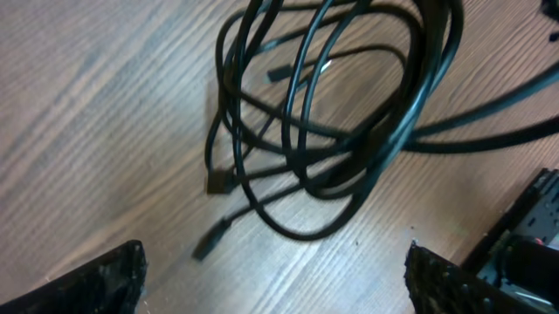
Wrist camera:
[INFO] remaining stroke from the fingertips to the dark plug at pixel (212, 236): 6.2 inches.
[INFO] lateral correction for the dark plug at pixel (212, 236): Left 2.7 inches.
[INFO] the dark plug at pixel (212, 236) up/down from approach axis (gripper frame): Down 5.1 inches.
